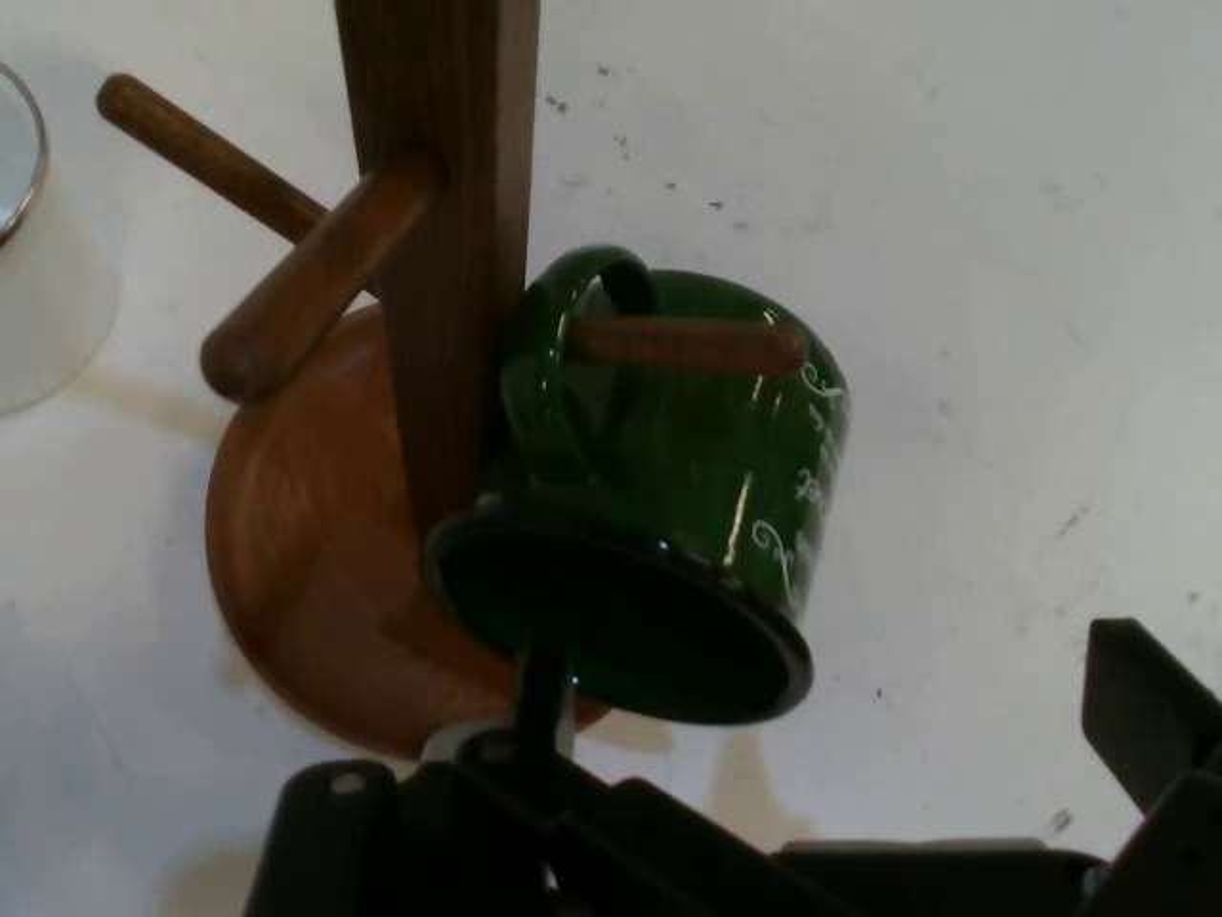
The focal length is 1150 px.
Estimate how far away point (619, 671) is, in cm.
29.4
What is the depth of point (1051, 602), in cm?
37.5
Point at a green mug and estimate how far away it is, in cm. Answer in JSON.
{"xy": [642, 530], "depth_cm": 22.7}
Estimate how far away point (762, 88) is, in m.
0.45
